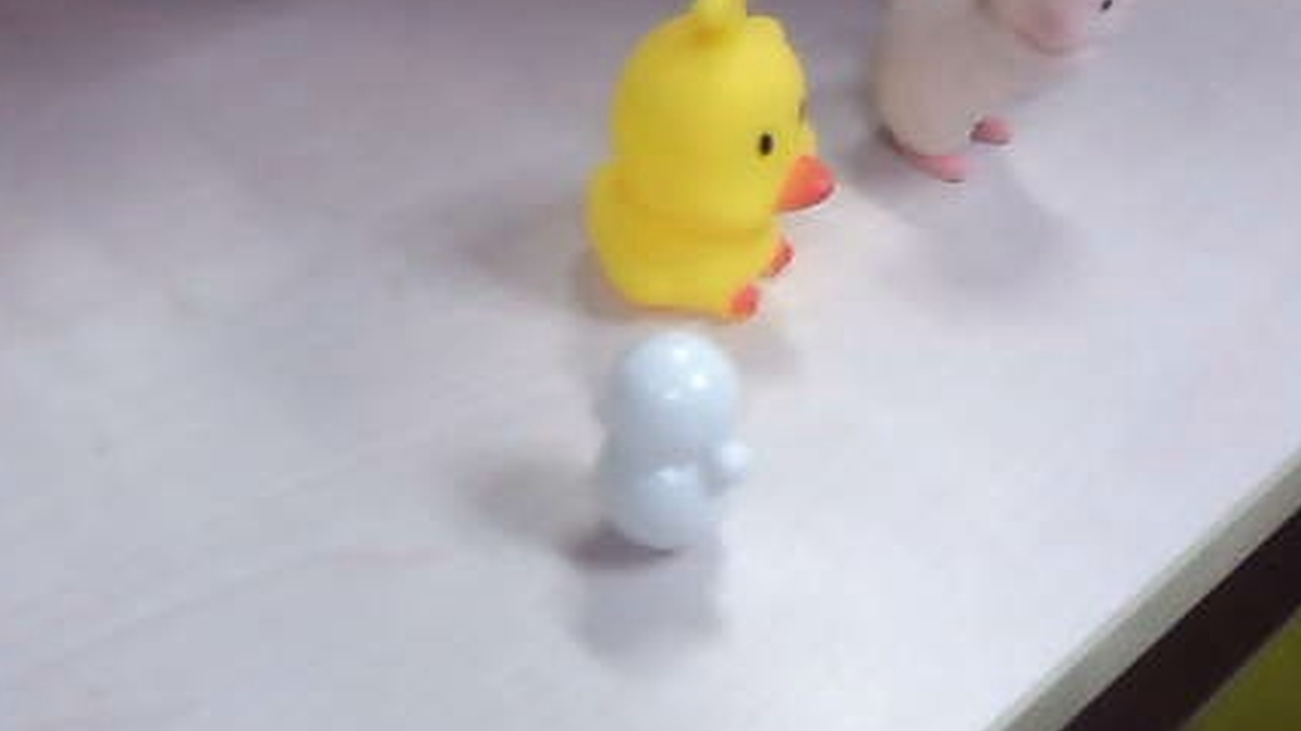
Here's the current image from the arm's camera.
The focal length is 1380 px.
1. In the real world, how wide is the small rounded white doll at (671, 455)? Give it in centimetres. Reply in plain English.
It measures about 1.9 cm.
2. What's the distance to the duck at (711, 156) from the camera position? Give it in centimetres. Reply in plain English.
It's 22.9 cm away.
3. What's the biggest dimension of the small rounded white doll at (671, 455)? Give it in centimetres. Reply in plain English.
Around 3.5 cm long.
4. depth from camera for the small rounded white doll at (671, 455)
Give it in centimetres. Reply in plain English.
20.6 cm, roughly.
